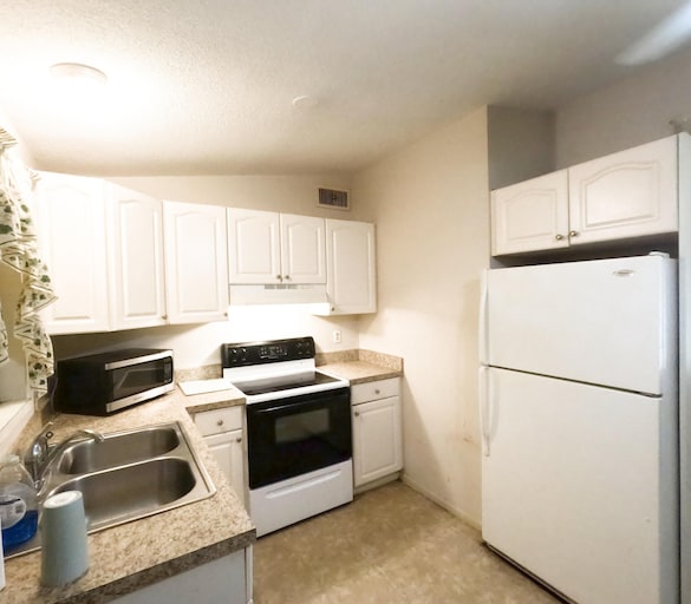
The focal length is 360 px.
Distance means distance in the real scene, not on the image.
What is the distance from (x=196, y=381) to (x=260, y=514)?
969 millimetres

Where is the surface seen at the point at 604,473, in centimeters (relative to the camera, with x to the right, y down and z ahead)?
(106, 70, 147)

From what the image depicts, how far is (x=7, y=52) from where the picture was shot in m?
1.22

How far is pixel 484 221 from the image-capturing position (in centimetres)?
206

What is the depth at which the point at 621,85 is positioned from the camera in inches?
74.5

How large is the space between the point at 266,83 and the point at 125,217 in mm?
1071

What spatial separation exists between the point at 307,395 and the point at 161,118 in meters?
1.73

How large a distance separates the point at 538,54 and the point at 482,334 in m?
1.31

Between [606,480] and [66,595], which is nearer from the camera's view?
[66,595]

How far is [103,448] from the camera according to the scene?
163 cm

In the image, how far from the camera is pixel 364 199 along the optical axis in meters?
3.09

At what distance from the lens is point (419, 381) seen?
2604 mm

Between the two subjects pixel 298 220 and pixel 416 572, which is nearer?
pixel 416 572

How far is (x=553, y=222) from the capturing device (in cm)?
173

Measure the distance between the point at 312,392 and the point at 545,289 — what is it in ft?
4.88

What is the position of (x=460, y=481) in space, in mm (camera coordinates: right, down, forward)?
(736, 1156, 2314)

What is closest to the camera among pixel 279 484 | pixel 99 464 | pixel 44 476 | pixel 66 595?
pixel 66 595

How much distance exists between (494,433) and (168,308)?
2.00 m

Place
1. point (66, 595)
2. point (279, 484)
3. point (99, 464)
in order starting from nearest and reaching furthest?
point (66, 595) < point (99, 464) < point (279, 484)

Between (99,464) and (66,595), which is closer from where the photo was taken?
(66,595)

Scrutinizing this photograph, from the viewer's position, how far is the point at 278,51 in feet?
4.54

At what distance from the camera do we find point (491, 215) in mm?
2022

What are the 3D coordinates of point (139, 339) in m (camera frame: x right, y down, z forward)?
(-1.37, 0.25, 2.42)
